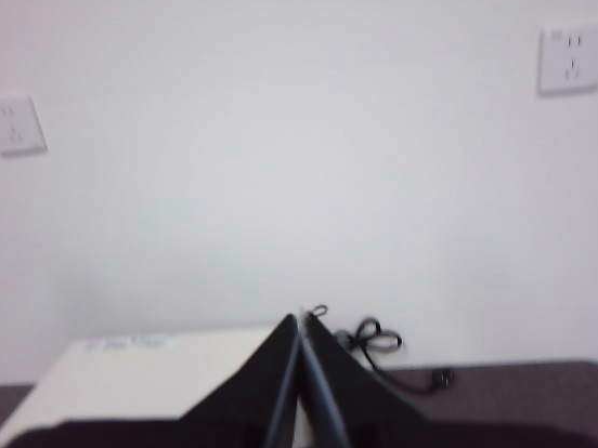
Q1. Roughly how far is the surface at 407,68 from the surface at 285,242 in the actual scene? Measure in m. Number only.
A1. 0.344

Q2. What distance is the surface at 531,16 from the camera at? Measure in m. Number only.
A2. 0.701

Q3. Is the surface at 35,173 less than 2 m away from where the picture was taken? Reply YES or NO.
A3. YES.

